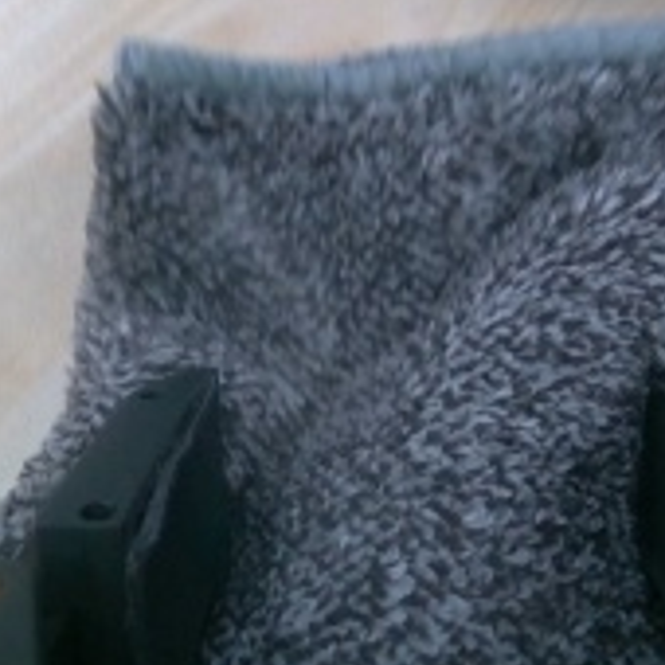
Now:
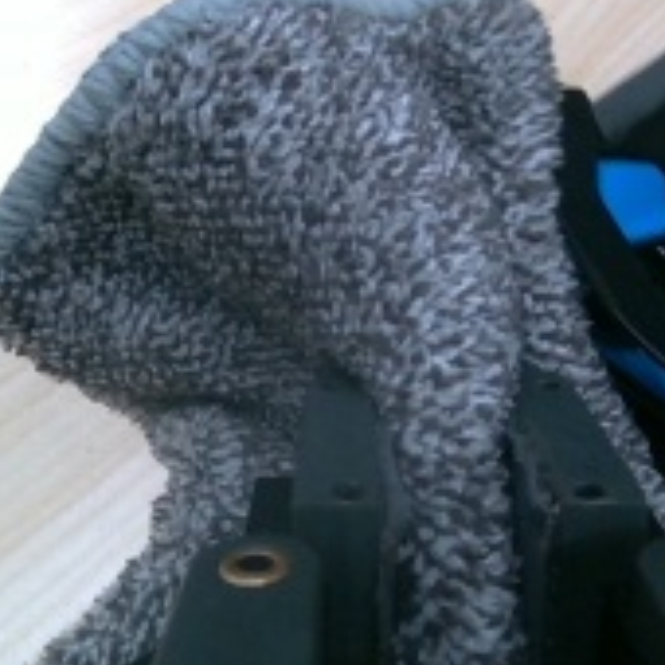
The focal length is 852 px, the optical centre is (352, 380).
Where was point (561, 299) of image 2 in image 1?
moved
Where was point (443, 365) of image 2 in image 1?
moved
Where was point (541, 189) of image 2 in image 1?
moved
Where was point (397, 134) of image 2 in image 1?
moved
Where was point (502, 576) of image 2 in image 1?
moved
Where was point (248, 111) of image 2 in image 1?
moved
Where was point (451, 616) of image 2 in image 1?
moved
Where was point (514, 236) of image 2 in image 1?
moved
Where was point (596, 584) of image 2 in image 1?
on the gripper
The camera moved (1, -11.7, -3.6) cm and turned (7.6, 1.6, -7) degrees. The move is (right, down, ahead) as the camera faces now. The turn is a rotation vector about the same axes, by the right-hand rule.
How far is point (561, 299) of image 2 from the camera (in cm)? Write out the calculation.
Same point in image 1: it moved, so can't triangulate
Depth ≈ 9.7 cm
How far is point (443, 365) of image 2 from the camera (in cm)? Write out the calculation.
Same point in image 1: it moved, so can't triangulate
Depth ≈ 8.8 cm
